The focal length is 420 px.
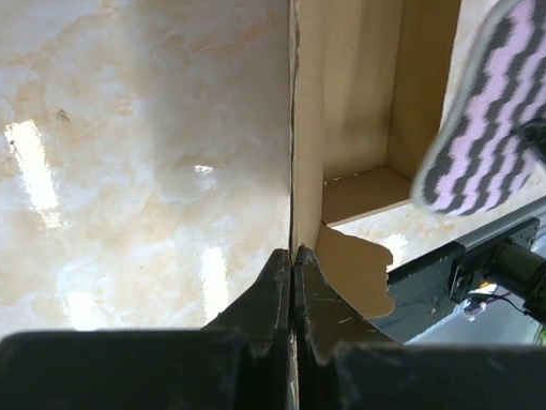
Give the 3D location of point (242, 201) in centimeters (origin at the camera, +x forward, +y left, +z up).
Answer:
(30.0, 2.1, 0.2)

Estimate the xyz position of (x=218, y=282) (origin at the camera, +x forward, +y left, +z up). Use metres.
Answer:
(0.321, 0.041, -0.059)

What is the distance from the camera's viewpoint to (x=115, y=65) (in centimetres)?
21.7

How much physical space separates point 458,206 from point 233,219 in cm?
15.3

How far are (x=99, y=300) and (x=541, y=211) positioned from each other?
0.626 meters

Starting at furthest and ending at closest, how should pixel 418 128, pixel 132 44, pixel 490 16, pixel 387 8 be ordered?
pixel 418 128, pixel 387 8, pixel 132 44, pixel 490 16

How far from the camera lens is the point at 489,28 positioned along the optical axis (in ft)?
0.640

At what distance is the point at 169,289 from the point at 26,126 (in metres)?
0.142

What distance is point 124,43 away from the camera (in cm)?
21.5

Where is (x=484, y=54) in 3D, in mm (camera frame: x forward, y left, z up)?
(201, -105, 75)

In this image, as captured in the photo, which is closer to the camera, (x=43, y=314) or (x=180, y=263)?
(x=43, y=314)

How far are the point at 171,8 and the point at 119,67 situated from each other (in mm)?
42

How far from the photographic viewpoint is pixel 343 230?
0.375 metres

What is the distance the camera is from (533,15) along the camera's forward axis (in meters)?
0.192

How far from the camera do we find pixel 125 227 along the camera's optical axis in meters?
0.259

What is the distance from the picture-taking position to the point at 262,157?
293mm

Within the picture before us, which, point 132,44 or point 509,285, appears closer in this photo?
point 132,44

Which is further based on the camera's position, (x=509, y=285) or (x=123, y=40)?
(x=509, y=285)

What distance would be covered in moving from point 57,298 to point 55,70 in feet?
0.439

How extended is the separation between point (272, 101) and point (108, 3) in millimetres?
111

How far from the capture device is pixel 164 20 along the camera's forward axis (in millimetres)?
220

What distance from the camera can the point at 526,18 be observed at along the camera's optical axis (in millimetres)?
192

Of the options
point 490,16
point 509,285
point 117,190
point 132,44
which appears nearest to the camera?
point 490,16
